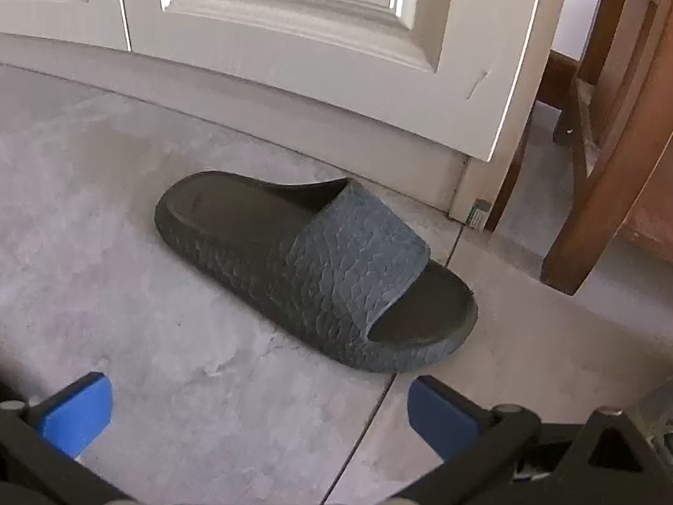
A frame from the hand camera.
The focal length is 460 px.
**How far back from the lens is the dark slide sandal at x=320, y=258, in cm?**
I'd say 31.1 cm.

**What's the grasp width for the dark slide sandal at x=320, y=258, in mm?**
Something like 115 mm.

